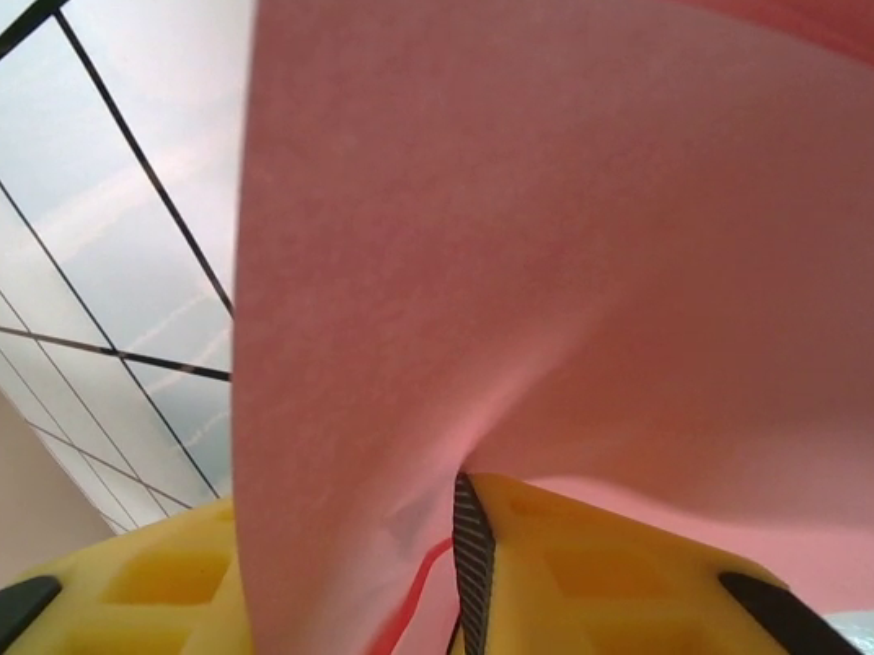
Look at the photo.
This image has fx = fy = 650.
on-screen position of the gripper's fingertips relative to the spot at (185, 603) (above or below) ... above
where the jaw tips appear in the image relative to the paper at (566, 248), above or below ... below
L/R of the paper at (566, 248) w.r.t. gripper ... right
